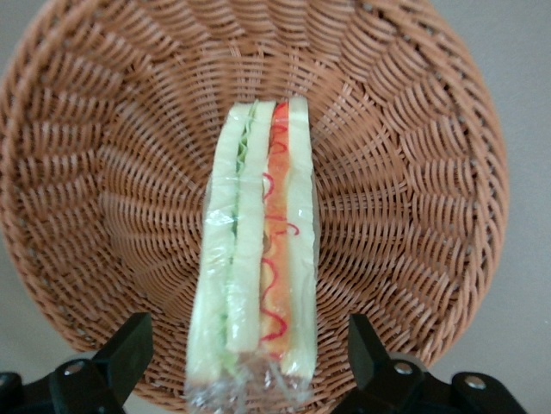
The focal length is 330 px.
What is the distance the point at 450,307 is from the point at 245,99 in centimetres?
17.7

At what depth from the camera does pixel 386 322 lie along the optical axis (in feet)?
0.743

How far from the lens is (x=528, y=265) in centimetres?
23.1

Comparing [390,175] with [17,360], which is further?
[17,360]

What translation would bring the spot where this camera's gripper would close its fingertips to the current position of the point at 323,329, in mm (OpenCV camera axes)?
(46, 35, 86)

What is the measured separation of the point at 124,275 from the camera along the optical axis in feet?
0.838

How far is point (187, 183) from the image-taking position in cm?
23.2

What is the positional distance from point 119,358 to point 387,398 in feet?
0.296

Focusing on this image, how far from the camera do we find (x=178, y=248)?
247mm

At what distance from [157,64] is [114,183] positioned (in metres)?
0.088

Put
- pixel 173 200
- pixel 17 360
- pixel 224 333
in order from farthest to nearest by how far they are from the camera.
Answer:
pixel 17 360 > pixel 173 200 > pixel 224 333

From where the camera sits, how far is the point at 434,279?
0.204 meters

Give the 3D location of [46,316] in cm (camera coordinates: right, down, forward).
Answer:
(-15.5, 7.1, 22.3)

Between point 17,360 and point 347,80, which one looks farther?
point 17,360

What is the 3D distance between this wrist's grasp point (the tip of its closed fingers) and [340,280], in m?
0.095

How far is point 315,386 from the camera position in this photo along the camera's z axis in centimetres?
23.5

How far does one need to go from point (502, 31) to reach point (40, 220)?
30.6cm

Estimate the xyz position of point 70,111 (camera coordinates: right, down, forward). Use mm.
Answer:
(-128, -61, 204)

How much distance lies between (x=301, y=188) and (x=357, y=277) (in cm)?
10.3

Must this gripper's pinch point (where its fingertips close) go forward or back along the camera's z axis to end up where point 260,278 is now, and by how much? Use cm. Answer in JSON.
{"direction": "back", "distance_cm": 2.6}

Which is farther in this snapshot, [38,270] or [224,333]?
[38,270]

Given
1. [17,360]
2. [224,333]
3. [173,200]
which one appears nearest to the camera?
[224,333]

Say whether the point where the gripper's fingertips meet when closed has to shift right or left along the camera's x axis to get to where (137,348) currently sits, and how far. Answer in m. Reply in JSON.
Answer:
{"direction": "left", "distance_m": 0.044}

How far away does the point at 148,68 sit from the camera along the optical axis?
209 millimetres

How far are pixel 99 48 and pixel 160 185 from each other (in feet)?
0.291

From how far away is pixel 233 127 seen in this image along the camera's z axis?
18.8 cm

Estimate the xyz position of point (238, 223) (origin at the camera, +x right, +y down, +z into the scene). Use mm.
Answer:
(-18, 5, 151)
